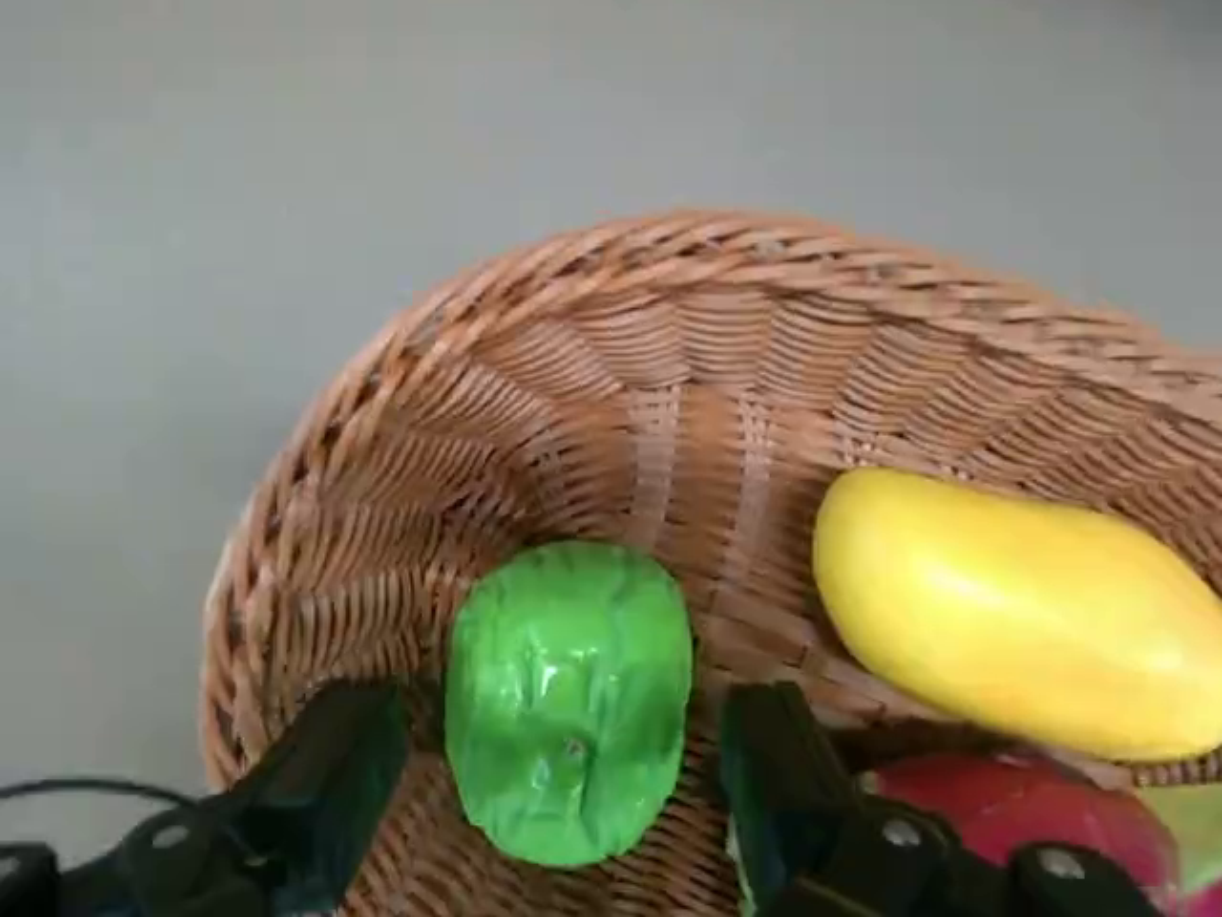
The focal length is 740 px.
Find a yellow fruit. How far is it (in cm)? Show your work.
Position in the image: (1024, 614)
Opposite edges: (996, 730), (1048, 502)
Size in pixels = sqrt((1048 - 996)**2 + (730 - 502)**2) = 234 px
Physical size ~ 6.1 cm
Depth = focal length * physical size / size in pixels = 740 * 6.1 / 234 = 19.3 cm
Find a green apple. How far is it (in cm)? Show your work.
Position in the image: (568, 702)
Opposite edges: (554, 866), (579, 542)
Size in pixels = sqrt((579 - 554)**2 + (866 - 542)**2) = 325 px
Physical size ~ 7.3 cm
Depth = focal length * physical size / size in pixels = 740 * 7.3 / 325 = 16.6 cm
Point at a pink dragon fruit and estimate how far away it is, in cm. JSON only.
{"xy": [1024, 812], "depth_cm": 17.2}
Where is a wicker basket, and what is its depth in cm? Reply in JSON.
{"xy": [736, 266], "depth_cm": 17.0}
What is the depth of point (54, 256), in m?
0.23
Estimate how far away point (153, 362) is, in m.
0.24
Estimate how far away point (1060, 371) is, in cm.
17.6
